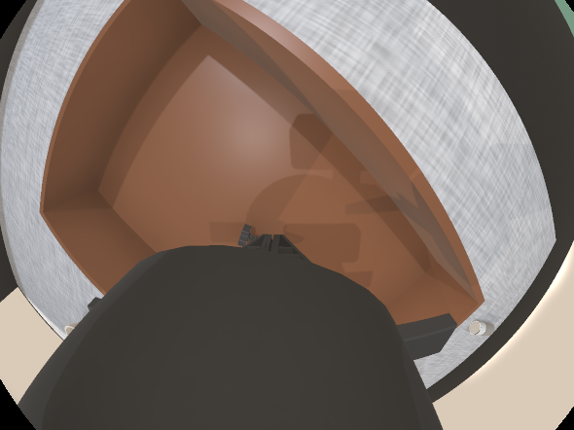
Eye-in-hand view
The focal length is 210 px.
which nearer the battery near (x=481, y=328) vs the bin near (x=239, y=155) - the bin
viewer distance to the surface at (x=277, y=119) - 11.4 centimetres
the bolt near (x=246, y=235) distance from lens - 12.5 centimetres
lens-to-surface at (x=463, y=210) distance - 13.5 centimetres
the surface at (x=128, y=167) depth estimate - 12.4 centimetres
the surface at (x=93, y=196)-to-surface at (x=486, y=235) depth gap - 2.2 centimetres
